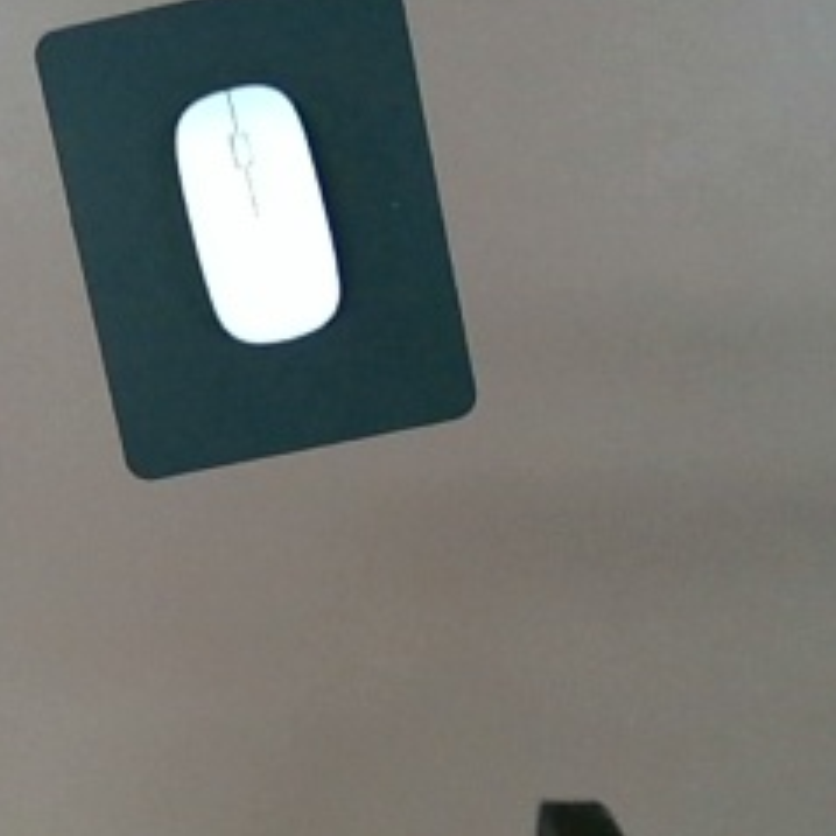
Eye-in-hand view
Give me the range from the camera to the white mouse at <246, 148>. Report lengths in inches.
~23.3 in
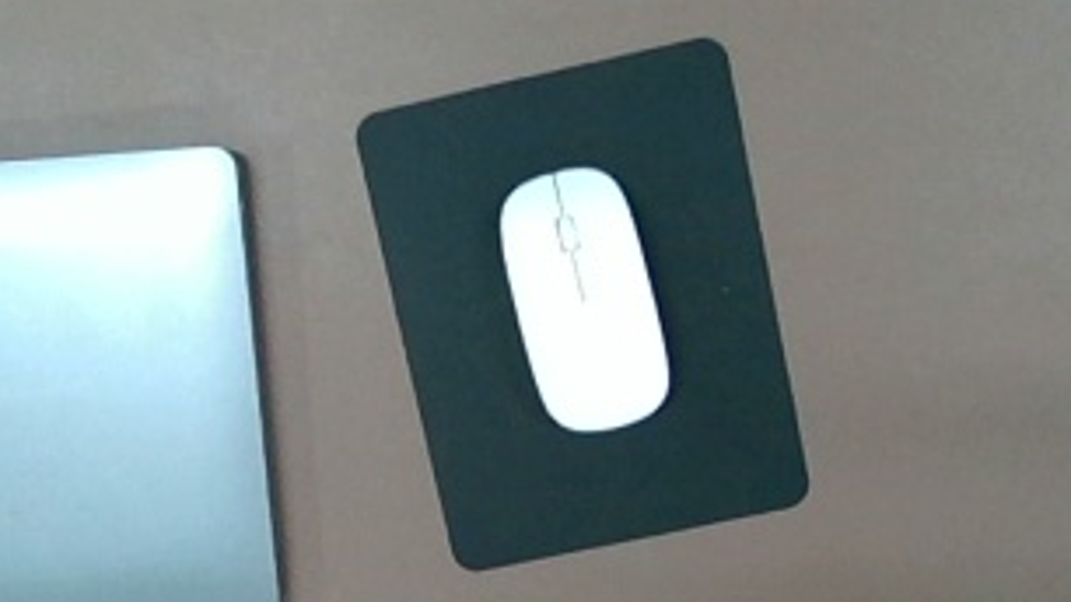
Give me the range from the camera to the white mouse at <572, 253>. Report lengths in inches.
~22.8 in
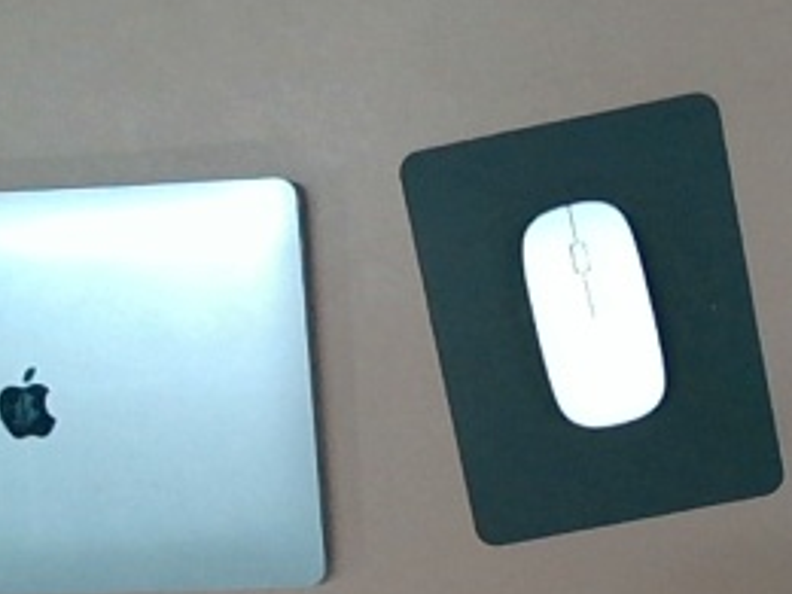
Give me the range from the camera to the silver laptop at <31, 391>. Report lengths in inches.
~24.1 in
